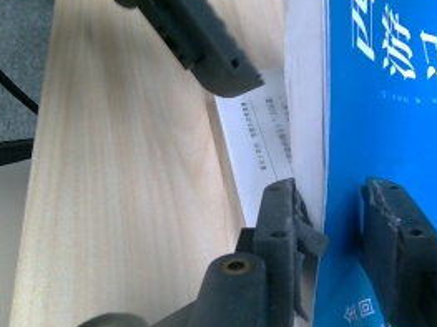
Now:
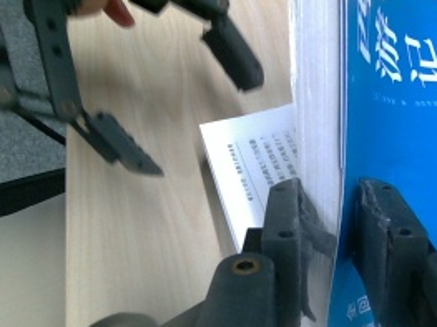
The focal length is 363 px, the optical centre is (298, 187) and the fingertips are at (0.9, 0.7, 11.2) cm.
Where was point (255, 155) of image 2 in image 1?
[271, 116]
